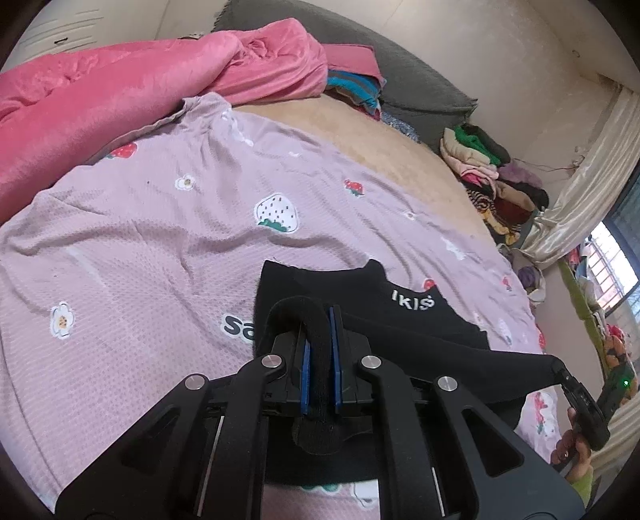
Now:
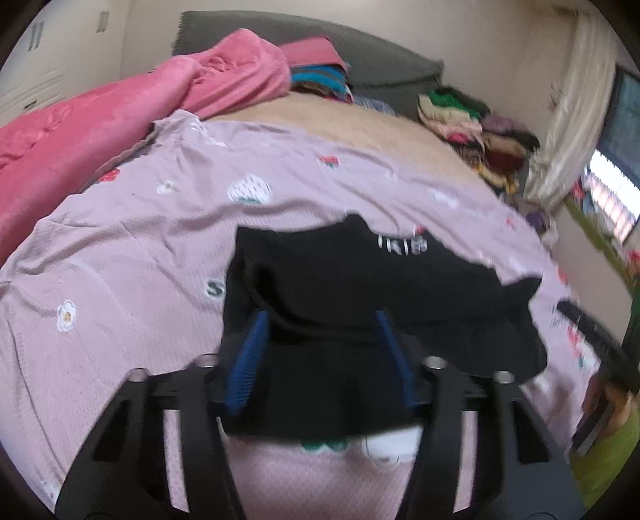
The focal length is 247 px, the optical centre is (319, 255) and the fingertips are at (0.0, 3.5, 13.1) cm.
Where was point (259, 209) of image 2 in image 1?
[286, 239]
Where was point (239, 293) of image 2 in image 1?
[258, 335]
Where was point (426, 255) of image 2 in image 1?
[430, 311]
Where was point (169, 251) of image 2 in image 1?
[185, 272]
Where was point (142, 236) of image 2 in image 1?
[155, 244]
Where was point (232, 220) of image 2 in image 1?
[256, 247]
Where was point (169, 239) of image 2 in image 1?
[187, 258]
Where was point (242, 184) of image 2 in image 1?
[270, 203]
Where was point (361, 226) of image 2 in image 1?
[379, 274]
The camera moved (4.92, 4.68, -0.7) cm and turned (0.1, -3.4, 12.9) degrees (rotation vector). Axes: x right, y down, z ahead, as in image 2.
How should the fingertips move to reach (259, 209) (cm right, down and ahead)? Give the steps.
In image 1: (286, 239)
Lens distortion: small
Corrected for the turn = (286, 239) rotated by (-0.1, 3.4, -12.9) degrees = (298, 246)
Shift in x = 298 − 259 = 39 px
Pixels from centre = 298 − 319 = -21 px
Depth = (focal length × move right − pixels from centre × move ahead) ÷ shift = (247 × 4.92 − (-21) × (-0.7)) ÷ 39 = (1215.24 − 14.7) ÷ 39 = 1200.54 ÷ 39 = 30.8 cm
Right of the camera ≈ -7.7 cm
Down from the camera ≈ -6.0 cm
From the fingertips = (right, down, depth) − fingertips = (-7.7, -6.0, 30.8) − (0.0, 3.5, 13.1) = (-7.7, -9.5, 17.7) cm
Would the fingertips close on that exact spot? no
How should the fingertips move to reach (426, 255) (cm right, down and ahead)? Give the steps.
In image 1: (430, 311)
Lens distortion: too large to triangulate
Estimated depth ≈ 33.2 cm
Right of the camera ≈ 15.4 cm
Down from the camera ≈ 0.1 cm
From the fingertips = (right, down, depth) − fingertips = (15.4, 0.1, 33.2) − (0.0, 3.5, 13.1) = (15.4, -3.4, 20.1) cm
Would the fingertips close on that exact spot? no
